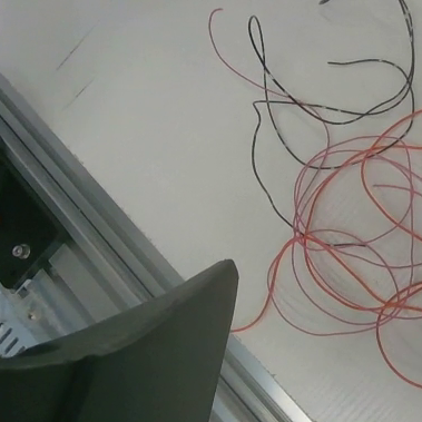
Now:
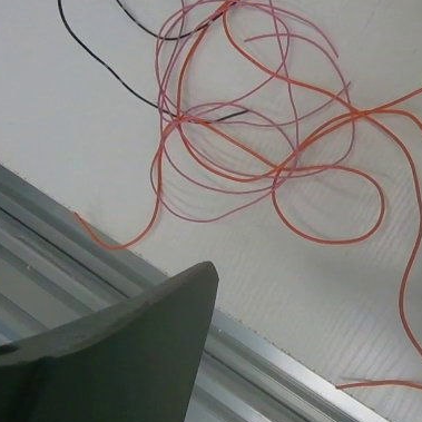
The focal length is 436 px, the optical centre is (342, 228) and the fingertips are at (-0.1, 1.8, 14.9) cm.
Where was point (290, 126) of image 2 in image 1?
[399, 270]
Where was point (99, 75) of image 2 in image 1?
[246, 180]
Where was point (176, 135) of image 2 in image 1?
[298, 248]
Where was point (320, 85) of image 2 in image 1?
out of view
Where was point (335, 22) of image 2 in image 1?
out of view
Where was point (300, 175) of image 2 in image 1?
[403, 316]
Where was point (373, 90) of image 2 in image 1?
out of view
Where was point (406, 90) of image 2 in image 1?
out of view
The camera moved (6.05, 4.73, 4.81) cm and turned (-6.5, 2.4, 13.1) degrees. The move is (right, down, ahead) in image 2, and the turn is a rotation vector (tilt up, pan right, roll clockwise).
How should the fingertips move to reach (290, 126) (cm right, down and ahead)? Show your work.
In image 1: (399, 270)
Lens distortion: small
Without the rotation = (399, 270) rotated by (6.5, -2.4, -13.1) degrees = (383, 209)
Disparity in x = 383 - 290 = 93 px
Pixels from centre = 383 - 342 = 41 px
Depth = (focal length * move right - pixels from centre * move ahead) / disparity = (436 * 6.05 - 41 * 4.81) / 93 = (2637.8 - 197.21) / 93 = 2440.59 / 93 = 26.2 cm
Right of the camera = (x - centre x) * depth / focal length = (290 - 342) * 26.2 / 436 = -3.1 cm
Down from the camera = (y - centre y) * depth / focal length = (126 - 228) * 26.2 / 436 = -6.1 cm
From the fingertips = (right, down, depth) - fingertips = (-3.1, -6.1, 26.2) - (-0.1, 1.8, 14.9) = (-3.0, -7.9, 11.3) cm
Would the fingertips close on that exact spot? no
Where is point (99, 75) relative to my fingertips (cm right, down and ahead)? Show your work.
In image 1: (246, 180)
Lens distortion: small
Without the rotation = (246, 180) rotated by (6.5, -2.4, -13.1) degrees = (211, 155)
Disparity in x = 211 - 99 = 112 px
Pixels from centre = 211 - 342 = -131 px
Depth = (focal length * move right - pixels from centre * move ahead) / disparity = (436 * 6.05 - (-131) * 4.81) / 112 = (2637.8 - (-630.11)) / 112 = 3267.91 / 112 = 29.2 cm
Right of the camera ≈ -16.4 cm
Down from the camera ≈ -10.4 cm
From the fingertips = (right, down, depth) - fingertips = (-16.4, -10.4, 29.2) - (-0.1, 1.8, 14.9) = (-16.3, -12.2, 14.3) cm
Would the fingertips close on that exact spot? no
